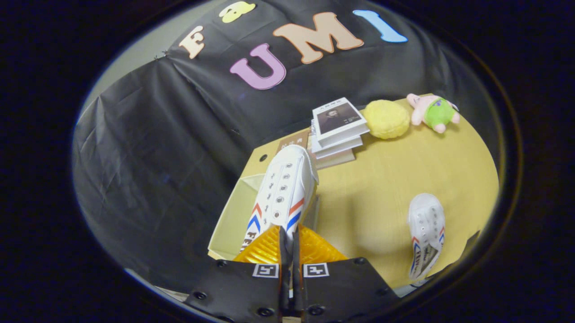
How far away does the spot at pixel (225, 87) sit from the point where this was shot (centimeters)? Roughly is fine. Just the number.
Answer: 77
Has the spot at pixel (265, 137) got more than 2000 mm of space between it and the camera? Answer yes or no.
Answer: No.
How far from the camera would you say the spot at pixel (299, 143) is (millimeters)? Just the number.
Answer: 632
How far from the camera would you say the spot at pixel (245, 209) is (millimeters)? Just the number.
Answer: 421
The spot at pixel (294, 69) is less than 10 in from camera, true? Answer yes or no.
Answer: No.
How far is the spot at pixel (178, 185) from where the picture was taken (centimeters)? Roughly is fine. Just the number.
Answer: 67
